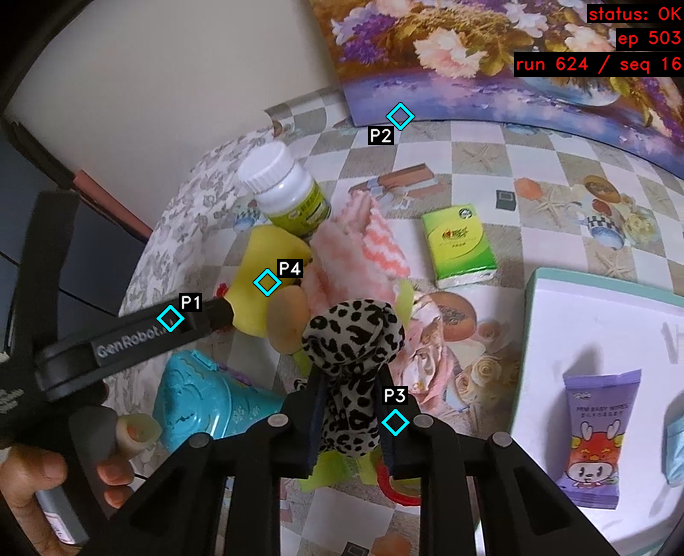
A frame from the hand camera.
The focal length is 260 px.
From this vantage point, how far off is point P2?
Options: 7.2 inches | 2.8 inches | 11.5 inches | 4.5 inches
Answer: 11.5 inches
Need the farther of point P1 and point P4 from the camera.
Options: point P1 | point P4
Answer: point P4
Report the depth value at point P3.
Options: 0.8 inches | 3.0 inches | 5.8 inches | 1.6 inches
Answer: 3.0 inches
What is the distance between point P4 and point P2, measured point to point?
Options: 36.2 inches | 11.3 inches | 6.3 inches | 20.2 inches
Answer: 11.3 inches
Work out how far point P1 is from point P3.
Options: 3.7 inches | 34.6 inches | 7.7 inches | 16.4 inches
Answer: 3.7 inches
